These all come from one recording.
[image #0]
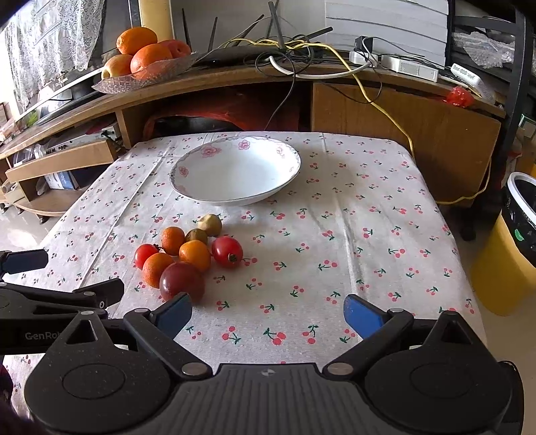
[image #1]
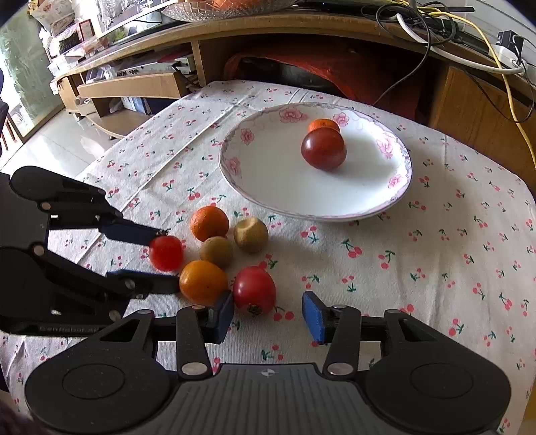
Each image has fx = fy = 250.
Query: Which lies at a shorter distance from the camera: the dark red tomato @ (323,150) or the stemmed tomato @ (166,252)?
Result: The stemmed tomato
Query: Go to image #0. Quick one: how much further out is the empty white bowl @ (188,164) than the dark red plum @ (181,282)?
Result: About 16.2 cm
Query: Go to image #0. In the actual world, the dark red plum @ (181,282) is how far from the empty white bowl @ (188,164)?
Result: About 22.6 cm
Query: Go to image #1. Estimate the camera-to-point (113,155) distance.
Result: About 29.6 cm
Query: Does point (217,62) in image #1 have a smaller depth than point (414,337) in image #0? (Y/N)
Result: N
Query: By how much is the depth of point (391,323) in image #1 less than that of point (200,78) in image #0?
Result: 29.0 cm
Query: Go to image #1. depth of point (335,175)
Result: About 23.0 cm
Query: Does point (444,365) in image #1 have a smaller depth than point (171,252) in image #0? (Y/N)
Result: Y
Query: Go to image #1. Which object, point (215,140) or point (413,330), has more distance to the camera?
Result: Point (215,140)
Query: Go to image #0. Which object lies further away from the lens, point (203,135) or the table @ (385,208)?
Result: Point (203,135)
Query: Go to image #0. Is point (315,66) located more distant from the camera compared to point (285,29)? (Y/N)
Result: N
